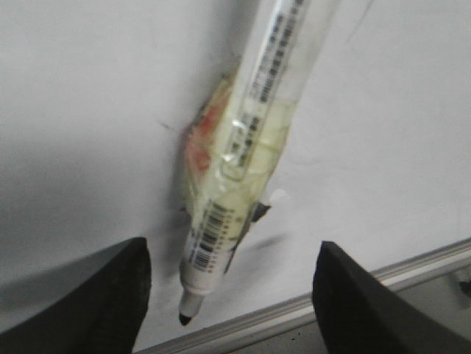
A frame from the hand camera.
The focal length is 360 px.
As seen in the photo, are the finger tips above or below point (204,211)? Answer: below
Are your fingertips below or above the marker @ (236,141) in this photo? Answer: below
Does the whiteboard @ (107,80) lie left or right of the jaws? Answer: left
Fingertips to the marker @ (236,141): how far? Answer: about 1.9 in
